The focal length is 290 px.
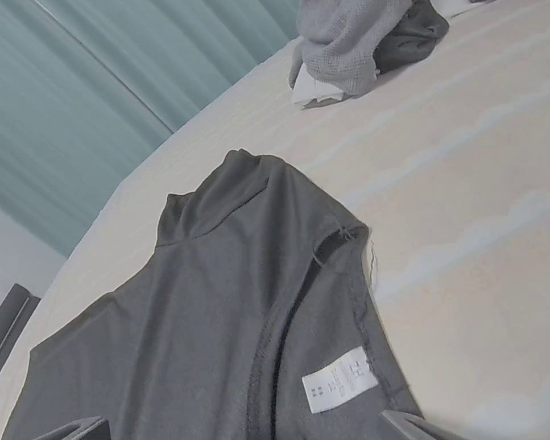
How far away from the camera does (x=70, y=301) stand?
0.54m

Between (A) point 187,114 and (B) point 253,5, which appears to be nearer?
(B) point 253,5

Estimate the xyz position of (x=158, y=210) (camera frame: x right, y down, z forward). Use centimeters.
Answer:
(-21.5, -2.1, 52.2)

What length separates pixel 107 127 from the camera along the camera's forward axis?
1.65m

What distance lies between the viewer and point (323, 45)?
333 mm

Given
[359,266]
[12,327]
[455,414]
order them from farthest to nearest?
[12,327], [359,266], [455,414]

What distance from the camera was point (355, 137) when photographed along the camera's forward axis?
26.2 centimetres

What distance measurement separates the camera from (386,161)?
21.1 cm

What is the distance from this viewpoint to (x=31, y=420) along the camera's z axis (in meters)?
0.26

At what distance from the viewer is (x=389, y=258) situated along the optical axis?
15.2 centimetres

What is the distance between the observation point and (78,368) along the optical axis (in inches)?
10.84

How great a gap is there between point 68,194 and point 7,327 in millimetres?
1122

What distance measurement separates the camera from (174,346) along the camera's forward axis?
198mm

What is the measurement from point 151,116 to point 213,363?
1759 millimetres

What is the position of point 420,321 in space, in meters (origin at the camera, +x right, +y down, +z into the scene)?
(0.064, 0.042, 0.118)

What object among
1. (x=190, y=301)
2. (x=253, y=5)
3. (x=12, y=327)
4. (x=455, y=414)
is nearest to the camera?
(x=455, y=414)

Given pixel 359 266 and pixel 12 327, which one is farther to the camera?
pixel 12 327

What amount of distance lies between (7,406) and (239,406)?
681mm

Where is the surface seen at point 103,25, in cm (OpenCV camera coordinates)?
(-84.5, -106.3, 127.3)

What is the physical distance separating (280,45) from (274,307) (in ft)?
5.10

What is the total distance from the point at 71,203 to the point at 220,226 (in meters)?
2.30

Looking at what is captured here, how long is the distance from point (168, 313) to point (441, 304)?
0.688 ft

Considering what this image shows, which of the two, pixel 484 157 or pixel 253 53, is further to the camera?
pixel 253 53
